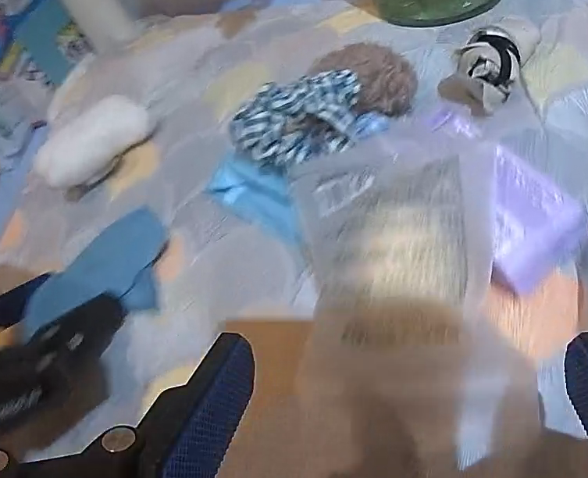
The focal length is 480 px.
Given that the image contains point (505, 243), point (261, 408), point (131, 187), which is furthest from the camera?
point (131, 187)

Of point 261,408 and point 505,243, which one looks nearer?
point 505,243

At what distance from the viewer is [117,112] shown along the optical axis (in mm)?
321

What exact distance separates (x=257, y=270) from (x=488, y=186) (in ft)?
0.380

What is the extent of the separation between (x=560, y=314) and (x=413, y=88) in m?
0.131

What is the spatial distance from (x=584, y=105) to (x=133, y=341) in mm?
256

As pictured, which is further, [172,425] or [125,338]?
[125,338]

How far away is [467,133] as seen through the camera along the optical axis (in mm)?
186

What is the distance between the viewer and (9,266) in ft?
1.097

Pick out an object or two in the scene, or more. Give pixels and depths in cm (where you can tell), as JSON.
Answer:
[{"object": "striped scrunchie", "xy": [491, 69], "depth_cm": 19.9}, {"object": "purple pack", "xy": [530, 217], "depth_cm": 16.1}, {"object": "clear plastic bag", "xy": [393, 237]}]

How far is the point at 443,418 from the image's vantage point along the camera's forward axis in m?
0.156

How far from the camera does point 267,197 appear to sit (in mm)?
237

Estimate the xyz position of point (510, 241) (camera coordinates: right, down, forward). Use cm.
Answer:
(7.7, 0.2, 16.1)

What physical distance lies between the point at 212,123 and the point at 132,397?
17.9 cm

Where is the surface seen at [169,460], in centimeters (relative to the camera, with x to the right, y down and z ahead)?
(-2.4, 3.9, 7.7)

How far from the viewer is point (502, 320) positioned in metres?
0.165

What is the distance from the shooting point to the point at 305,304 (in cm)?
20.7

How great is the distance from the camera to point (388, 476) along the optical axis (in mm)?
154
